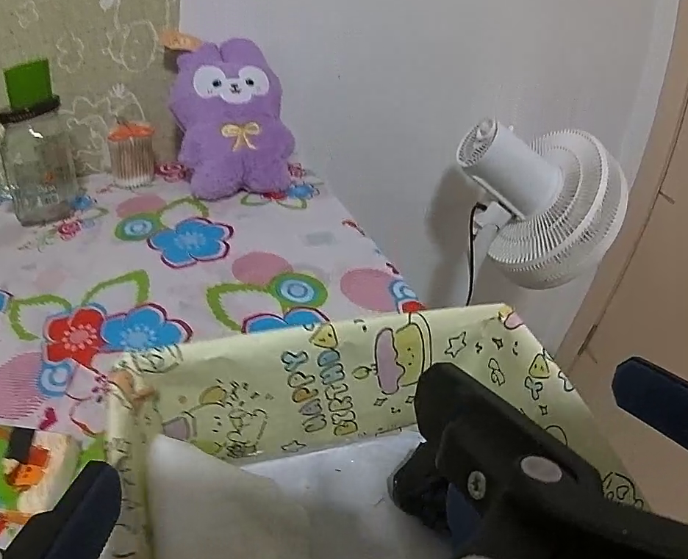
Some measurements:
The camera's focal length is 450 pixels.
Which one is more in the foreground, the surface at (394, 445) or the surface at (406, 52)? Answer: The surface at (394, 445) is nearer.
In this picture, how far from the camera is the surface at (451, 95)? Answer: Roughly 73.1cm.
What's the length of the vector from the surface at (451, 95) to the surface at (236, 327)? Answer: I get 60.1cm.
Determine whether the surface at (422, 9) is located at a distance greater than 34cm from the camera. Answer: yes
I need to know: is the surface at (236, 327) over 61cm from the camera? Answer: no
